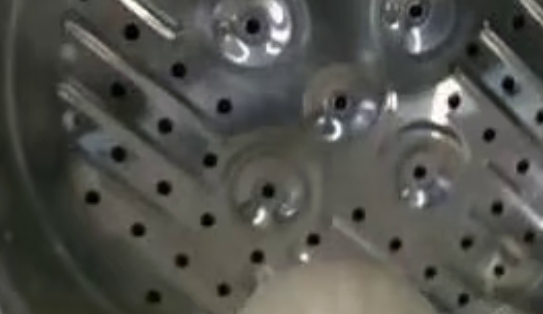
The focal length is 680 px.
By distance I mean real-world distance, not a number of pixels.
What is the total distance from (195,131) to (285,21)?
0.200ft

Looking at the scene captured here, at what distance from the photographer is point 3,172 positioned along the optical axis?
258 mm

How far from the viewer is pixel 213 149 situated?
301 mm

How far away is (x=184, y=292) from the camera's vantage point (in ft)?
1.025

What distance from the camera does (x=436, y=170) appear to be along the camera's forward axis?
1.024ft

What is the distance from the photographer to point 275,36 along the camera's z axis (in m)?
0.293

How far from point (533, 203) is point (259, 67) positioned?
5.81 inches

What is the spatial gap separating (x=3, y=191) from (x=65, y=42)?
68mm

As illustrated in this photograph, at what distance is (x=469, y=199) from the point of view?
31.7 cm

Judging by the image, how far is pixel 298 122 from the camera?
302mm

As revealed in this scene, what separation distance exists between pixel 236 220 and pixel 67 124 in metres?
0.083

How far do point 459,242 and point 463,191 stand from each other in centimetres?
2.6

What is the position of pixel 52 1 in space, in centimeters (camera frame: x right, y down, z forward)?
(-8.6, -6.1, 27.8)

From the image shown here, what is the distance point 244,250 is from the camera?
0.311m

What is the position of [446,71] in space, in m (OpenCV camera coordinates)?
(0.079, -0.038, 0.303)

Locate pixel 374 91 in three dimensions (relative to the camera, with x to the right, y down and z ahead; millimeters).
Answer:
(46, -29, 303)

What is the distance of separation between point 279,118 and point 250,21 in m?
0.043

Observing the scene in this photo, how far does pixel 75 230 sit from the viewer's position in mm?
297
